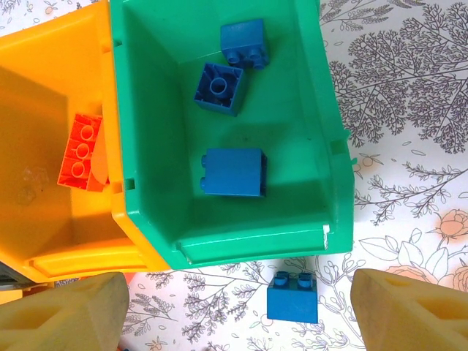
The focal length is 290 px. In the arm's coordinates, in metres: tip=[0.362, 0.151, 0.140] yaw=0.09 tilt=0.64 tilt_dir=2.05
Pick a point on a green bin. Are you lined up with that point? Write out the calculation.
Green bin: pixel (252, 238)
Spot straight below the gripper: (277, 252)
Offset right in the image ≈ -0.014 m
Offset up in the image ≈ 0.009 m
Image right, in the arm's axes = (cos(yaw), sin(yaw)) = (cos(0.09), sin(0.09)) = (0.996, 0.090)
Image up, in the arm's axes = (-sin(yaw), cos(yaw)) = (-0.090, 0.996)
Move = offset right · image right + offset up · image up = -0.014 · (0.996, 0.090) + 0.009 · (-0.090, 0.996) = (-0.015, 0.008) m
Goal = tip + move = (0.362, 0.151) + (-0.015, 0.008) = (0.347, 0.159) m
Length of the move = √((-0.015)² + 0.008²) = 0.017 m
Lined up (within 0.02 m)? 0.017 < 0.02, so yes
